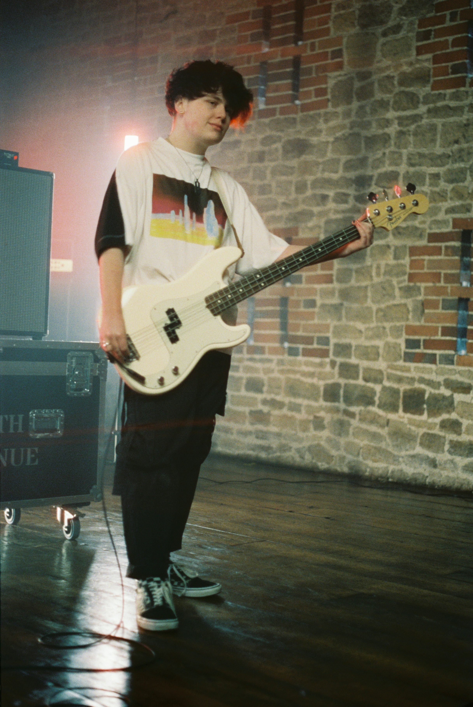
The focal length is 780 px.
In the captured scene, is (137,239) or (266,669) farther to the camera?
(137,239)

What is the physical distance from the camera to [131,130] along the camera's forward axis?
21.6 ft

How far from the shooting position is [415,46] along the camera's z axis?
487 cm

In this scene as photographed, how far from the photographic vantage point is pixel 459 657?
1.94 meters

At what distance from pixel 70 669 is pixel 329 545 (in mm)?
1581

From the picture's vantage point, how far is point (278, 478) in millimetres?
4855

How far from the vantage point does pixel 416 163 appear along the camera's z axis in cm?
487

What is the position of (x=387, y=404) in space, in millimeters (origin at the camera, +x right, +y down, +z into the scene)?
(962, 324, 4949)

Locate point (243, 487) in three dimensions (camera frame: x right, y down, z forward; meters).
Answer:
(0.04, 0.77, 4.46)

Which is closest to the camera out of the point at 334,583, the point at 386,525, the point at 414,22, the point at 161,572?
the point at 161,572

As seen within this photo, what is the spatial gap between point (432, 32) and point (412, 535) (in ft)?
10.3

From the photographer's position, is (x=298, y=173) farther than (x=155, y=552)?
Yes

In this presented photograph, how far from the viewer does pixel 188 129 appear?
223 centimetres

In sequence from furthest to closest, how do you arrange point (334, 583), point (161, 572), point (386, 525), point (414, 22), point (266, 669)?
point (414, 22), point (386, 525), point (334, 583), point (161, 572), point (266, 669)

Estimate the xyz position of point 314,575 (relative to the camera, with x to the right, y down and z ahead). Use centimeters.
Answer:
(27, 76, 266)

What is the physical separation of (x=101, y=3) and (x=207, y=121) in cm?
544

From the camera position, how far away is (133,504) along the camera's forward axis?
6.93 ft

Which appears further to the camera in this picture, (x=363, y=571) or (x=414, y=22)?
(x=414, y=22)

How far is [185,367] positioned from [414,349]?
9.89 ft

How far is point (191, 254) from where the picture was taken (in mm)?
2199

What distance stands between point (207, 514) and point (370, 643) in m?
1.69

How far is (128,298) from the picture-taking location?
6.86ft

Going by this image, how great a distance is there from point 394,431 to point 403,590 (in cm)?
245
